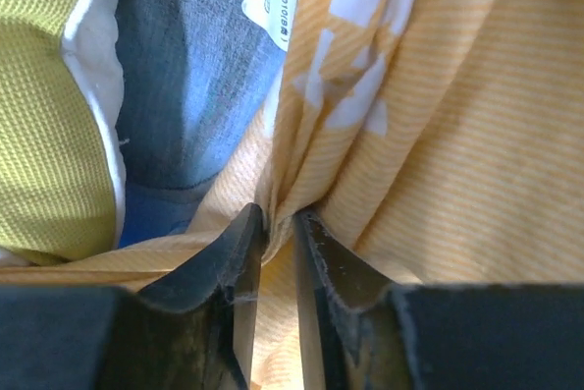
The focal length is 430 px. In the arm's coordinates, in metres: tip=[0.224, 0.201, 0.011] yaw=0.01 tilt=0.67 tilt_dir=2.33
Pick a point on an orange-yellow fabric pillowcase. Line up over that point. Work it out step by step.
Orange-yellow fabric pillowcase: at (488, 115)
Where the gripper would land: (277, 211)
Gap right in the image: about 0.060 m
Gap up in the image: about 0.044 m
Image right, in the arm's axes = (cos(yaw), sin(yaw)) = (cos(0.01), sin(0.01)) = (1.000, 0.010)
Image up, in the arm's axes = (-sin(yaw), cos(yaw)) = (-0.010, 1.000)
Move = gap right * image right + gap up * image up = 0.060 * (1.000, 0.010) + 0.044 * (-0.010, 1.000) = (0.060, 0.045) m
Goal = tip + move = (0.224, 0.201) + (0.060, 0.045) = (0.284, 0.246) m
Length of the move = sqrt(0.060^2 + 0.045^2) = 0.075 m
Lined up before moving (within 0.02 m)? 0.075 >= 0.02, so no
